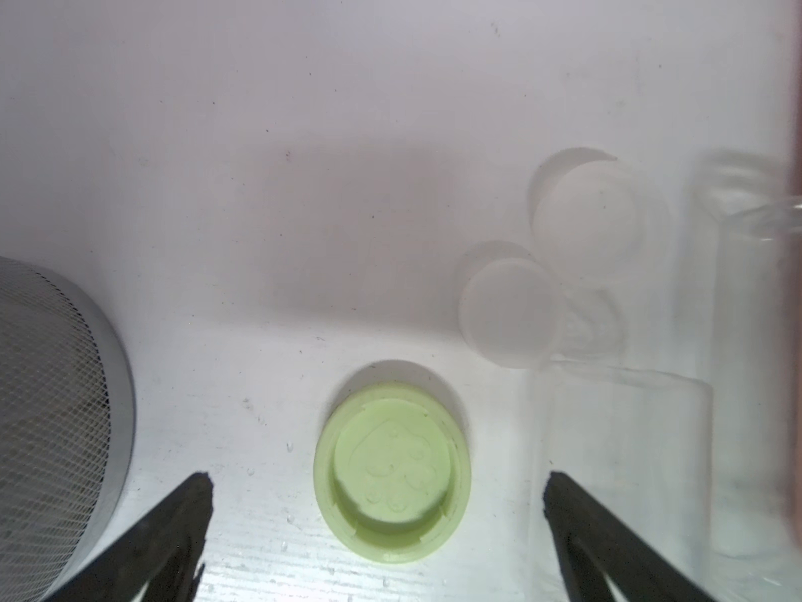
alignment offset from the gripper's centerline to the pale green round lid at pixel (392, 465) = Right: 0.3 inches; down: 2.6 inches.
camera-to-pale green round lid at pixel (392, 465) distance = 7.0 inches.
